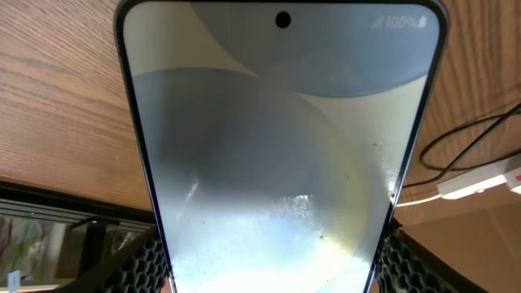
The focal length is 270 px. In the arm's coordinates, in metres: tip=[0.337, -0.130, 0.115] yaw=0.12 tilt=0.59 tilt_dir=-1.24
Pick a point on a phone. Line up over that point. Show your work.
Phone: at (279, 88)
Where the gripper would land: (258, 240)
Error right in the image ≈ 0.008 m
Error up in the image ≈ 0.051 m
Image right, in the arm's axes = (cos(yaw), sin(yaw)) = (cos(0.12), sin(0.12)) = (0.993, 0.120)
Image up, in the arm's axes = (-sin(yaw), cos(yaw)) = (-0.120, 0.993)
Move = error right × image right + error up × image up = 0.008 × (0.993, 0.120) + 0.051 × (-0.120, 0.993) = (0.002, 0.052) m
Goal = tip + move = (0.337, -0.130) + (0.002, 0.052) = (0.339, -0.078) m
Length of the move = √(0.002² + 0.052²) = 0.052 m
Lined up before the move (within 0.02 m)? 0.052 ≥ 0.02, so no
